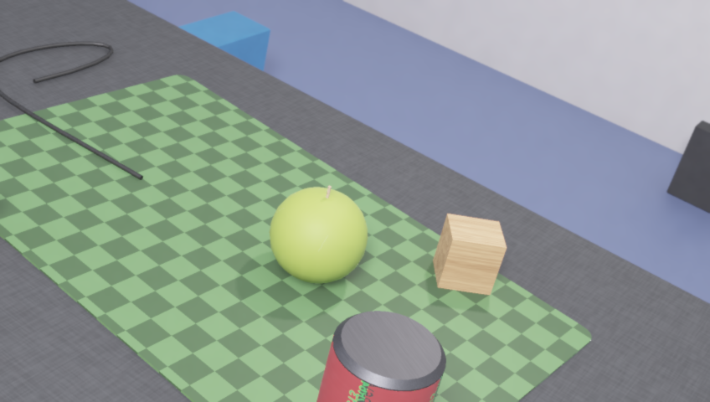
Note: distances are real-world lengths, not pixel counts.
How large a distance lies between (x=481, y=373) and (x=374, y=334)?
8.15 inches

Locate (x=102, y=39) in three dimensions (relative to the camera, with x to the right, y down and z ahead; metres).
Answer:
(-0.278, -0.177, 1.096)

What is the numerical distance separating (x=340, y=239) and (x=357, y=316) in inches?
7.34

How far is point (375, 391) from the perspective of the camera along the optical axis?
539mm

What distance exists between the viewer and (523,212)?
3.180 feet

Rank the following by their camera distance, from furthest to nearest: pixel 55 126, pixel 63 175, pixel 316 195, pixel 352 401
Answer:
pixel 55 126, pixel 63 175, pixel 316 195, pixel 352 401

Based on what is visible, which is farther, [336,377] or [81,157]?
[81,157]

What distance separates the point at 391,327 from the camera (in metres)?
0.575

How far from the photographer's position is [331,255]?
0.759 metres

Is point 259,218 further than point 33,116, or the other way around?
point 33,116

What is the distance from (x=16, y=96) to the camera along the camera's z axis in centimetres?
95.3

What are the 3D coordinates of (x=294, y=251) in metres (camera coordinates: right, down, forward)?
(-0.046, 0.039, 0.761)

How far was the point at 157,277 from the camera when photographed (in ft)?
2.508

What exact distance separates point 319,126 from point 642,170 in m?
2.078

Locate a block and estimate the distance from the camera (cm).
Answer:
(469, 254), 81.3 cm

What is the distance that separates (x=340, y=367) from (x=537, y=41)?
2789 millimetres

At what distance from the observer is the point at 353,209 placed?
0.778 m

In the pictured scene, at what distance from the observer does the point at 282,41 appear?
10.354 feet
